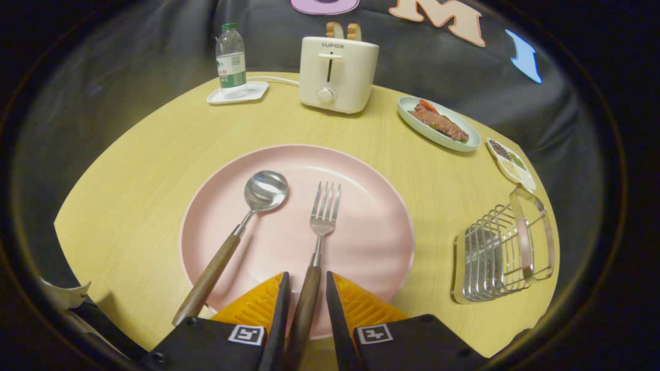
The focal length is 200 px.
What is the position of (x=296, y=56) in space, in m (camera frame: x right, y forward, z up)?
(-0.107, 0.573, 0.548)

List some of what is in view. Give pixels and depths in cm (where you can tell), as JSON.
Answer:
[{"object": "cream toaster", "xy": [337, 74], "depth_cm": 28.1}, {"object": "pink plate", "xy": [369, 244], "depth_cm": 17.6}, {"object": "fork", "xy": [320, 226], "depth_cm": 18.4}, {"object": "spoon", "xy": [235, 241], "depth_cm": 13.9}, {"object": "water bottle", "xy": [230, 59]}, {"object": "wire cutlery holder", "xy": [500, 252]}]

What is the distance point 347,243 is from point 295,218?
0.186 feet

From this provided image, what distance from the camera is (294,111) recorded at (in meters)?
0.351

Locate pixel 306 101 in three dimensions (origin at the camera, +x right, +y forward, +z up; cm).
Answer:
(-4.1, 34.5, 18.3)

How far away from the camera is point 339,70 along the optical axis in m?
0.274

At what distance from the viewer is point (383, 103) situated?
1.424ft

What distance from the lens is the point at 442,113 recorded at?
430 millimetres

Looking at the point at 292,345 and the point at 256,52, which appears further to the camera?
the point at 256,52

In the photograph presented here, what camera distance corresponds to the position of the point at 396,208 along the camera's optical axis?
0.616 feet

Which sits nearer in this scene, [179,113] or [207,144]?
[207,144]

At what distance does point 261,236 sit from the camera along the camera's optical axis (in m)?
0.170

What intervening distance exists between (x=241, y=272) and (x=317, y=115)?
315mm

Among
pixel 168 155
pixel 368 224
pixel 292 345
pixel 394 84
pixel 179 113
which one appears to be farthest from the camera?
pixel 394 84

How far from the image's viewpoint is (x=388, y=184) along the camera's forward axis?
200 mm

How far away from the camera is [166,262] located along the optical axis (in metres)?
0.136

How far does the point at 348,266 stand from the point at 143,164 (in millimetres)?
350

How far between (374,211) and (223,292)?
16.7 cm
